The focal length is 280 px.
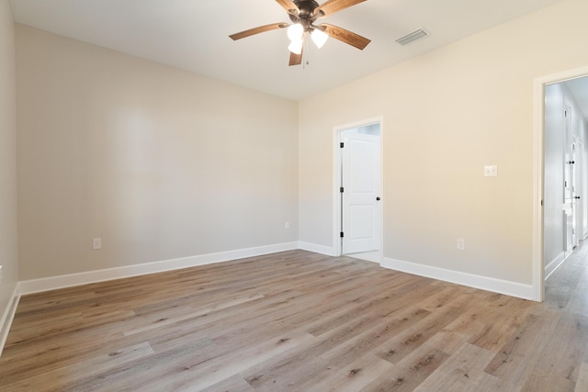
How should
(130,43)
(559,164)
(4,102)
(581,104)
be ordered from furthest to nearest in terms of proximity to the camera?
1. (581,104)
2. (559,164)
3. (130,43)
4. (4,102)

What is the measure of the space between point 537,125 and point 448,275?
1746 millimetres

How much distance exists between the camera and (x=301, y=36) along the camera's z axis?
225 centimetres

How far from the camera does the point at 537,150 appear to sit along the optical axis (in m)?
2.54

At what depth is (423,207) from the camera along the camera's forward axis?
3.38 m

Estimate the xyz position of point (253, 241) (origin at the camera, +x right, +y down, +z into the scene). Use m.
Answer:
(-0.67, 0.75, 4.50)

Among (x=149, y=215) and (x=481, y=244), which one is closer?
(x=481, y=244)

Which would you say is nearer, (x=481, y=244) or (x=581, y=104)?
(x=481, y=244)

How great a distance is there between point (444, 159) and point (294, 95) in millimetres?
2719

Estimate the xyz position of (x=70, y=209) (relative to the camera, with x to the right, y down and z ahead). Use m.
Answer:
(-2.43, 0.15, 2.99)

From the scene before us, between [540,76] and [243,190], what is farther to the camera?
[243,190]

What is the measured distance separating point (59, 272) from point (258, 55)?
3290 mm

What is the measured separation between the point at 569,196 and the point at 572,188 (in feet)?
1.63

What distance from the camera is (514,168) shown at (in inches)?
106

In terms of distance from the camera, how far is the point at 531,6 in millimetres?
2475

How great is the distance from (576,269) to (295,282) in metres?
3.64

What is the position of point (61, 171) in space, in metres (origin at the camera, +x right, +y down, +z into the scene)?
(-2.50, -0.27, 2.95)

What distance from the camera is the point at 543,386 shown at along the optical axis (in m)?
1.43

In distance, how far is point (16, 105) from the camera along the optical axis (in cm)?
272

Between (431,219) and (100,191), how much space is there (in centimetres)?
389

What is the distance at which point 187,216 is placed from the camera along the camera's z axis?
12.5 ft

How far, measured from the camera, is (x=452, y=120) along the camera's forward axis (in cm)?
311

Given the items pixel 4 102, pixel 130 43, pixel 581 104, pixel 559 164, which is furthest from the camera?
pixel 581 104
